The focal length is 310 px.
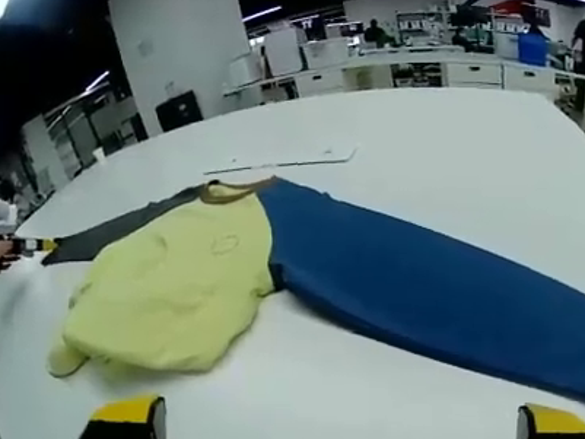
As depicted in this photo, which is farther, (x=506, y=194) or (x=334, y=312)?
(x=506, y=194)

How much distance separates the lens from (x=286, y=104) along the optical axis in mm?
1052

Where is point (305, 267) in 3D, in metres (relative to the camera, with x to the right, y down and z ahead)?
(0.011, 0.040, 0.256)

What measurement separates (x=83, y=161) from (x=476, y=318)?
20.293 ft

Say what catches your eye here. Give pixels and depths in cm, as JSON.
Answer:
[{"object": "dark sleeve", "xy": [124, 231], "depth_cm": 48.1}]

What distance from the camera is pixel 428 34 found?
474.4 centimetres

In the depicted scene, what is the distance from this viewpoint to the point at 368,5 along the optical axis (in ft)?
16.44

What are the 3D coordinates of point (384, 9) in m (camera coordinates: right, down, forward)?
(1.615, -4.304, 4.953)

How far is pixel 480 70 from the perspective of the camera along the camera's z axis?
5.409ft

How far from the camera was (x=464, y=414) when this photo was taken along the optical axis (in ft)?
0.41

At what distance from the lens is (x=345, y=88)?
2.18 metres

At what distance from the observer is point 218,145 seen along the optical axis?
0.78m

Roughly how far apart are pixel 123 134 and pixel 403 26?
5448 mm

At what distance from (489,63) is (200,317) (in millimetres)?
2255

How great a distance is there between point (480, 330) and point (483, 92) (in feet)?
2.78

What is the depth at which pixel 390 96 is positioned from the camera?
31.98 inches

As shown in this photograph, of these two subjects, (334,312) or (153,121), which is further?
(153,121)
